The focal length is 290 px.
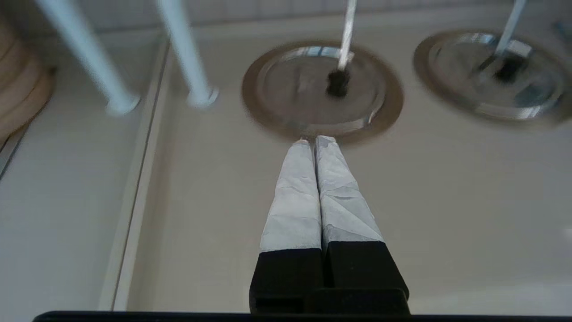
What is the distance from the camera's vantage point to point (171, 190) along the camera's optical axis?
43.8 centimetres

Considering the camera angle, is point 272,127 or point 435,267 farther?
point 272,127

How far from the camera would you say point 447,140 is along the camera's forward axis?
47.3cm

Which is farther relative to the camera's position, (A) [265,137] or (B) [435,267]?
(A) [265,137]

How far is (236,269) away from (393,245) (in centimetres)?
20.5

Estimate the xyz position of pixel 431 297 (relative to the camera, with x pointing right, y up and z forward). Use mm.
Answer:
(172, -157, 340)

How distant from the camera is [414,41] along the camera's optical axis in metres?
0.643

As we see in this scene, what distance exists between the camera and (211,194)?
1.417ft

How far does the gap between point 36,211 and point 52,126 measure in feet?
0.601

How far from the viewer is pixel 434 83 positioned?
552 millimetres

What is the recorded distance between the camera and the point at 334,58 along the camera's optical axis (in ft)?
2.023

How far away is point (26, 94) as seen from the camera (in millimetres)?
513

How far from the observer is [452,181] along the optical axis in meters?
0.429

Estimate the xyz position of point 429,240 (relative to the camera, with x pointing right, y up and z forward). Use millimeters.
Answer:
(188, -101, 380)

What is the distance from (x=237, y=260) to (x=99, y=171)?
10.73 inches

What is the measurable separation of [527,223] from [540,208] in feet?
0.113

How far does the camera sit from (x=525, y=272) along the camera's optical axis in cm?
35.1

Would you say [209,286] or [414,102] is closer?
[209,286]

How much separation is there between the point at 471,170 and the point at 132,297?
500 mm

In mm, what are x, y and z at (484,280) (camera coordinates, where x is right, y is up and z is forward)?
(239, -141, 347)

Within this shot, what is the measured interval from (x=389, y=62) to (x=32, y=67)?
68.5cm
